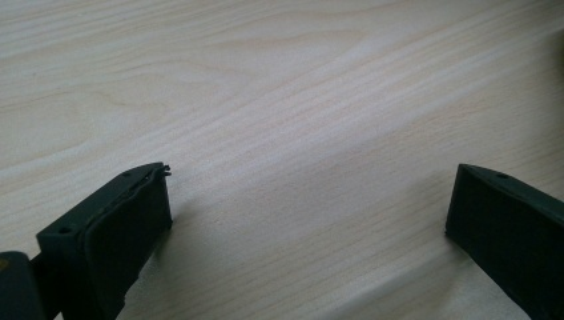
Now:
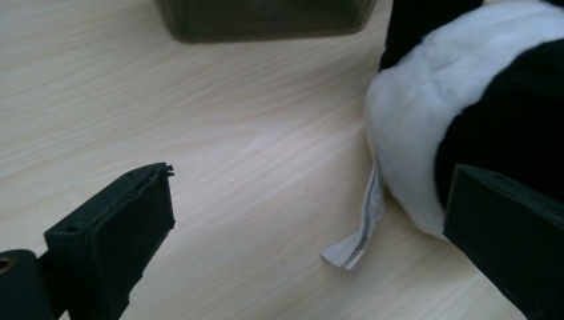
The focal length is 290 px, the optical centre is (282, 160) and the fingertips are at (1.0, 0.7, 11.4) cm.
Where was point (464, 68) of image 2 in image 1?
out of view
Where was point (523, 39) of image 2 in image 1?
out of view
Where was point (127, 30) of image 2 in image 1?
out of view
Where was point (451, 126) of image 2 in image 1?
out of view
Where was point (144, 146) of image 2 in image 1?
[191, 37]
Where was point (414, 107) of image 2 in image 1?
out of view
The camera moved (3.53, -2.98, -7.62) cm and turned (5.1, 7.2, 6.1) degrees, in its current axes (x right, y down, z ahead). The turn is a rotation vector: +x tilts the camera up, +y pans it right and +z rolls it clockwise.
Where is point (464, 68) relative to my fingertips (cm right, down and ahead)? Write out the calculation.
In image 1: out of view, so can't triangulate
Depth by eye ~ 12.9 cm
Right of the camera = (x - centre x) * depth / focal length = (464 - 282) * 12.9 / 290 = 8.1 cm
Down from the camera = (y - centre y) * depth / focal length = (68 - 160) * 12.9 / 290 = -4.1 cm
Offset = (right, down, depth) - fingertips = (8.1, -4.1, 12.9) - (1.0, 0.7, 11.4) = (7.1, -4.8, 1.5) cm
Between the fingers? no
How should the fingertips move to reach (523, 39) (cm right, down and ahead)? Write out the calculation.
In image 1: out of view, so can't triangulate
Depth by eye ~ 12.0 cm
Right of the camera ~ 10.1 cm
Down from the camera ~ -5.1 cm
Offset = (right, down, depth) - fingertips = (10.1, -5.1, 12.0) - (1.0, 0.7, 11.4) = (9.1, -5.8, 0.6) cm
Between the fingers? no
